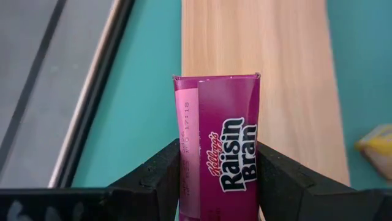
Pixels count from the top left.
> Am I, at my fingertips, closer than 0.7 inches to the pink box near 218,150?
nope
